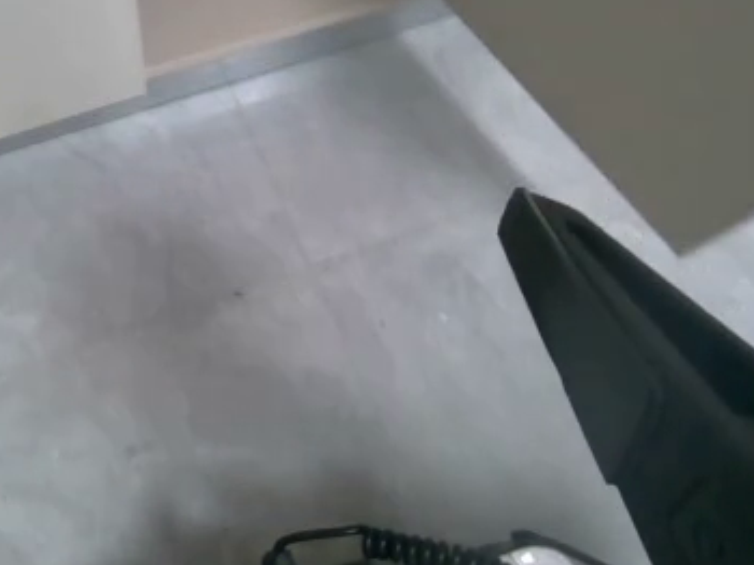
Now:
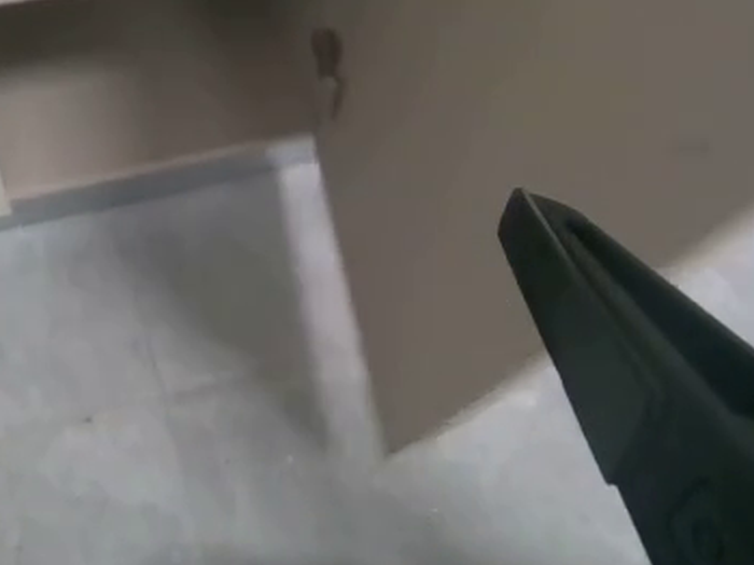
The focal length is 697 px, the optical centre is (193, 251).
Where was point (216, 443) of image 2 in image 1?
[368, 306]
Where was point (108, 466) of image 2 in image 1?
[266, 336]
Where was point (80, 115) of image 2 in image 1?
out of view
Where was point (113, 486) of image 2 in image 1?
[273, 354]
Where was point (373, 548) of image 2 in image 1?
[534, 395]
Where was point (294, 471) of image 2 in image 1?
[448, 328]
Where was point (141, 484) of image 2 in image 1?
[300, 350]
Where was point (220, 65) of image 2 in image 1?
out of view
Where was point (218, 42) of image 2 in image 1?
out of view
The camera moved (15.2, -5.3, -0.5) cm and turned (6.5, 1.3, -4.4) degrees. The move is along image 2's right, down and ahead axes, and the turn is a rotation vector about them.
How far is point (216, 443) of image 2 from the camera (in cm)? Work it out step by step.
Match in image 1: (368, 306)
Lens distortion: small
Corrected for the turn = (368, 306) rotated by (-6.5, -1.3, 4.4) degrees = (346, 399)
Parallax in x = 346 - 216 = 130 px
Pixels from centre = 346 - 193 = 153 px
Depth = (focal length * move right - pixels from centre * move ahead) / parallax = (697 * 15.2 - 153 * (-0.5)) / 130 = (10594.4 - (-76.5)) / 130 = 10670.9 / 130 = 82.1 cm
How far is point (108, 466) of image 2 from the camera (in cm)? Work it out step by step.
Match in image 1: (266, 336)
Lens distortion: small
Corrected for the turn = (266, 336) rotated by (-6.5, -1.3, 4.4) degrees = (241, 422)
Parallax in x = 241 - 108 = 133 px
Pixels from centre = 241 - 193 = 48 px
Depth = (focal length * move right - pixels from centre * move ahead) / parallax = (697 * 15.2 - 48 * (-0.5)) / 133 = (10594.4 - (-24)) / 133 = 10618.4 / 133 = 79.8 cm
